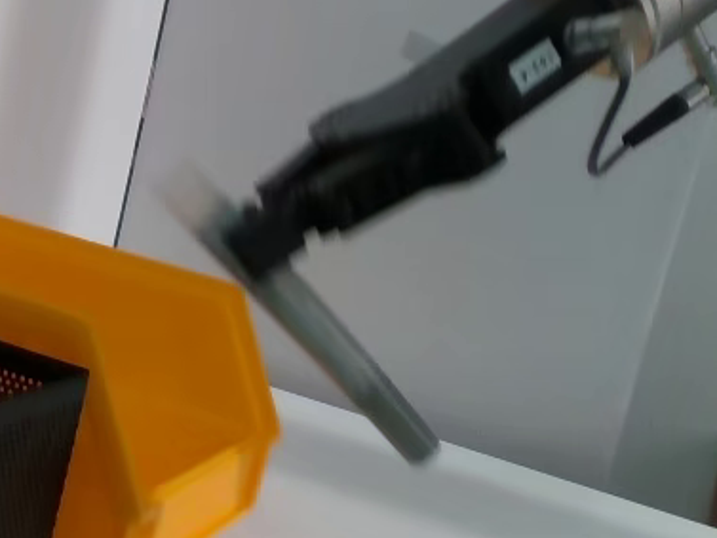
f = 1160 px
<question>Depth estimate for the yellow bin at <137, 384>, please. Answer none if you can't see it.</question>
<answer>About 21.2 inches.</answer>
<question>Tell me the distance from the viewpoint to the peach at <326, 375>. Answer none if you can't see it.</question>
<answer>none</answer>
